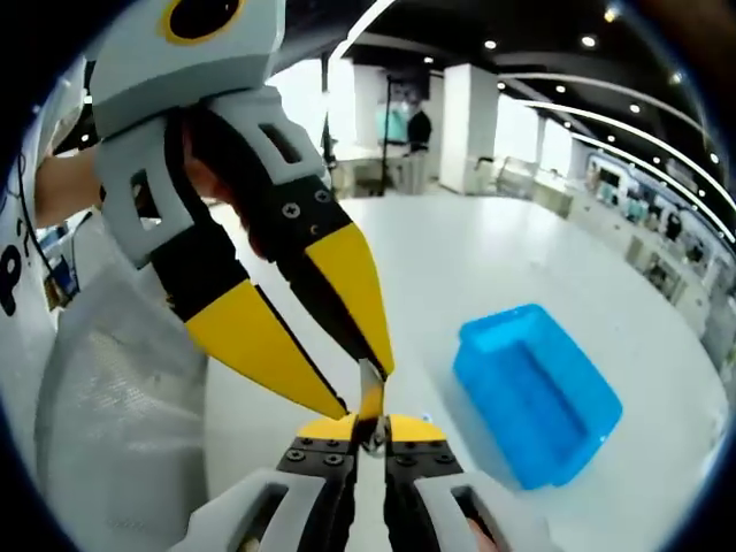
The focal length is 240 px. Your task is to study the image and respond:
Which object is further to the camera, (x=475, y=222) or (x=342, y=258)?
(x=475, y=222)

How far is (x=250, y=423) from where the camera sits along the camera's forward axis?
7.15 inches

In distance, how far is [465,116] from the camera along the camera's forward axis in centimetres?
249.0

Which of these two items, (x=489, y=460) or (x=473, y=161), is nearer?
(x=489, y=460)

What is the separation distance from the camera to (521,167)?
6.177 ft

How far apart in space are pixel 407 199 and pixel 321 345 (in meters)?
0.605

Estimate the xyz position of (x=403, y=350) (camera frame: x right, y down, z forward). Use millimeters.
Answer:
(35, 61, 258)

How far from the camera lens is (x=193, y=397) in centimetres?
20.2

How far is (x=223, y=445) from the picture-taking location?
0.521 ft

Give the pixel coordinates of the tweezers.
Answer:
(370, 397)

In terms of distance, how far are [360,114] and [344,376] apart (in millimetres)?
4179

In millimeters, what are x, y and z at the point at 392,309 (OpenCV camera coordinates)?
(28, 20, 310)

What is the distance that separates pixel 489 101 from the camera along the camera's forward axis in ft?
7.859

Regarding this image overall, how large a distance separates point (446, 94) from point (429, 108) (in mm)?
578

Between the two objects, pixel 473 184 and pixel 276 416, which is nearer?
pixel 276 416

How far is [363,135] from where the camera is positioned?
336.0cm

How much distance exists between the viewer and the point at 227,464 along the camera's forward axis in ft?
0.477

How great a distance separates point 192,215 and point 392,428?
101 mm
